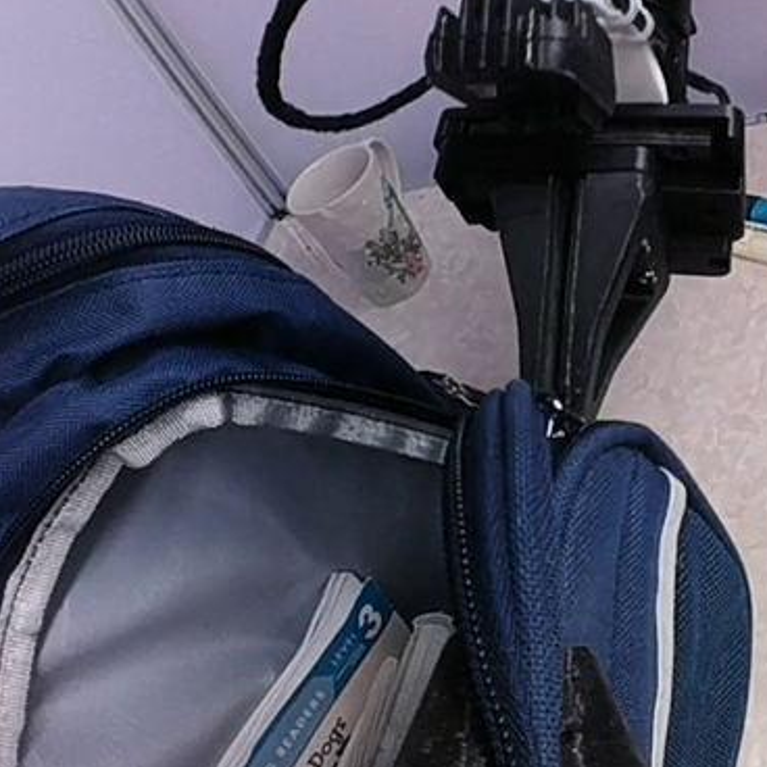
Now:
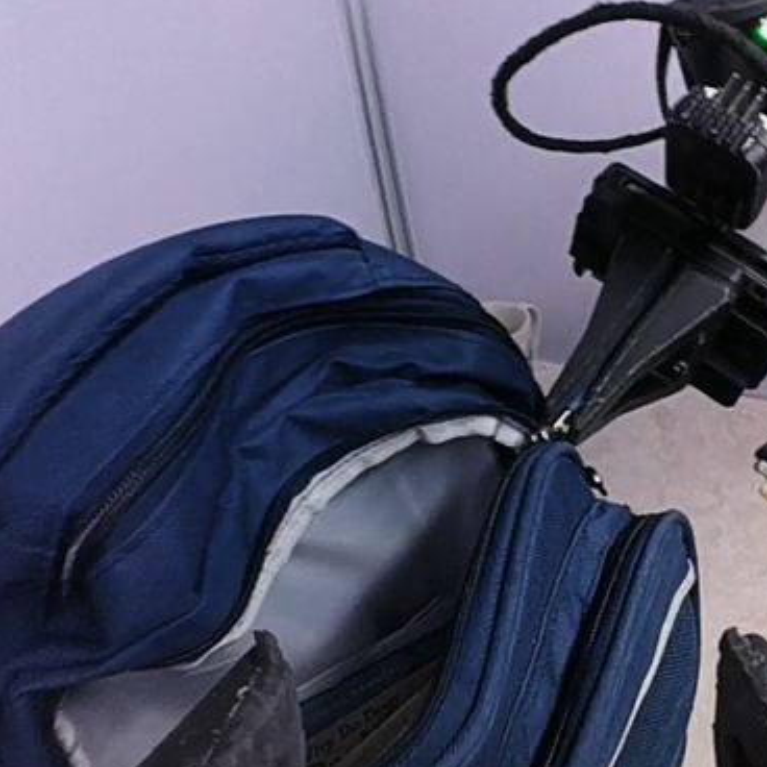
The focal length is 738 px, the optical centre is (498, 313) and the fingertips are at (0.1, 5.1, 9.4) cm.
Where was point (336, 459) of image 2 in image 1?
[24, 547]
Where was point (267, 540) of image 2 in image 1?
out of view
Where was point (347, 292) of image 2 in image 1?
out of view
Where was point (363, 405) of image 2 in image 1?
[17, 453]
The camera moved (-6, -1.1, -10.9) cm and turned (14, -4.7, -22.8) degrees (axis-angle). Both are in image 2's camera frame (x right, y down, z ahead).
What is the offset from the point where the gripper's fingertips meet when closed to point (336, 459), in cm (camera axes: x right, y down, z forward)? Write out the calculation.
Same point in image 1: (24, 547)
Lens distortion: too large to triangulate
Depth ≈ 22.6 cm
Right of the camera ≈ -5.1 cm
Down from the camera ≈ 4.6 cm
Offset = (right, down, depth) - fingertips = (-5.1, 4.6, 22.6) - (0.1, 5.1, 9.4) = (-5.2, -0.5, 13.2) cm
Between the fingers? no
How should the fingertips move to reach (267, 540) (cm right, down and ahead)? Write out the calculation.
Same point in image 1: out of view, so can't triangulate
Depth ≈ 19.9 cm
Right of the camera ≈ -6.6 cm
Down from the camera ≈ 6.5 cm
Offset = (right, down, depth) - fingertips = (-6.6, 6.5, 19.9) - (0.1, 5.1, 9.4) = (-6.7, 1.4, 10.5) cm
Between the fingers? no
